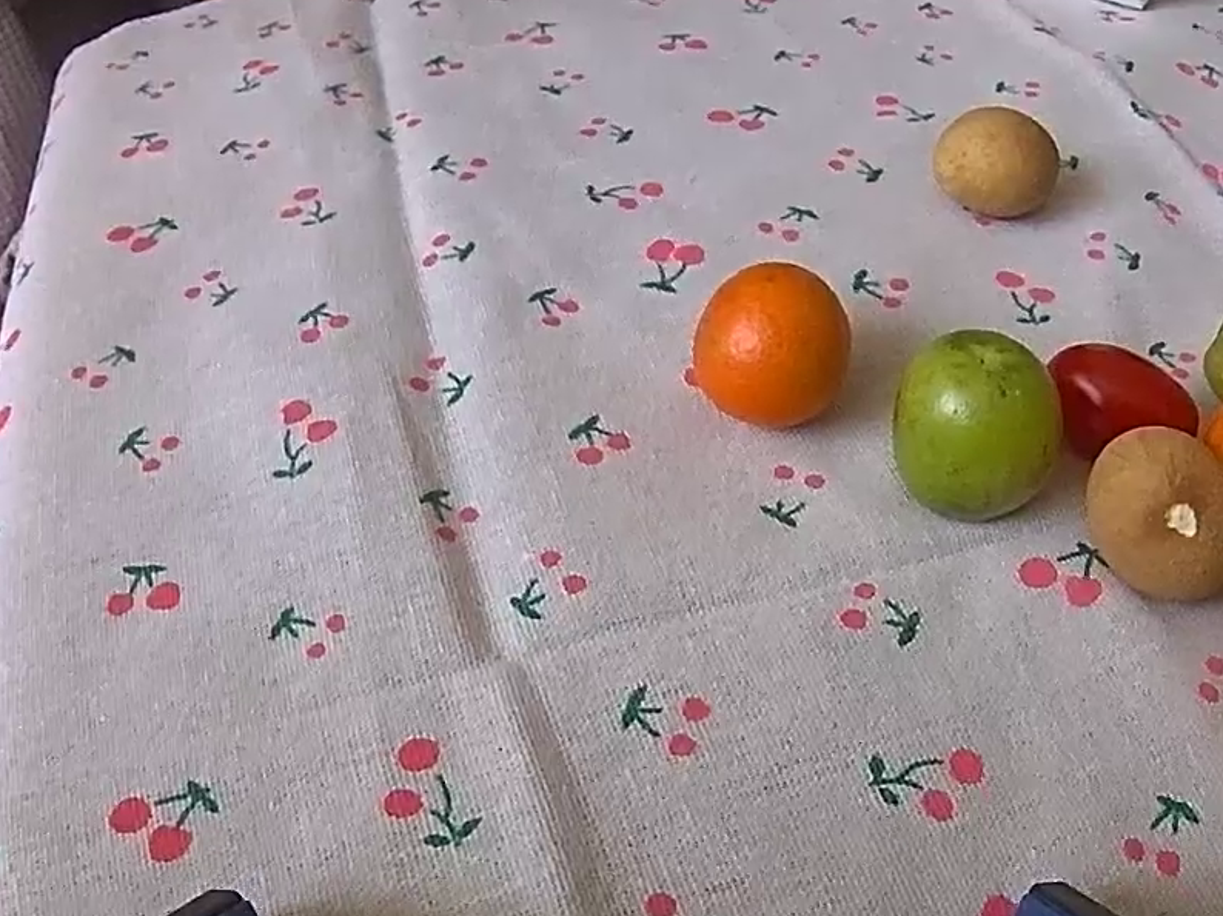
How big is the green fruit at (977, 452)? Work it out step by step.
Real span ~ 3.2 cm
Edges: (977, 330), (977, 519)
Span in the image = 519 - 330 = 189 px
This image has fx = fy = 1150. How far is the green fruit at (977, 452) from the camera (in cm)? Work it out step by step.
Distance from the camera = focal length * real span / span in the image = 1150 * 3.2 / 189 = 19.5 cm
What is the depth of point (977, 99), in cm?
27.9
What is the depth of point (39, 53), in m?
0.40
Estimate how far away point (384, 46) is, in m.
0.30
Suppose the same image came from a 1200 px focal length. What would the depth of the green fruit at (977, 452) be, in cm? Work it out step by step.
Distance from the camera = focal length * real span / span in the image = 1200 * 3.2 / 189 = 20.3 cm
